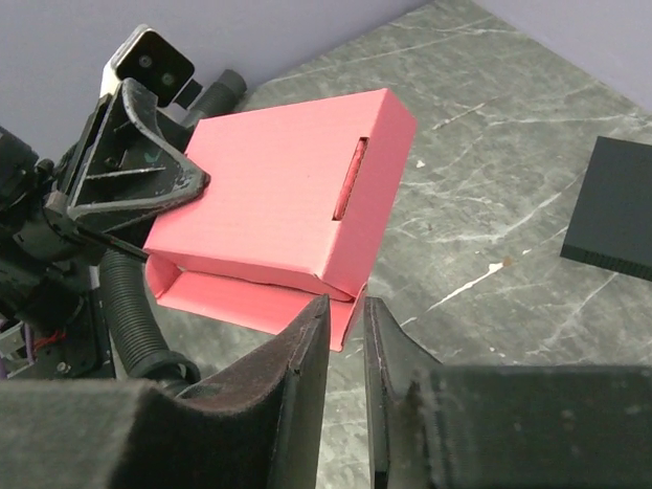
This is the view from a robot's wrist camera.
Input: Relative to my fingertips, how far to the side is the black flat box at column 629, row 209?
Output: 27.4 centimeters to the right
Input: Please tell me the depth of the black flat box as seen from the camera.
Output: 46.0 centimeters
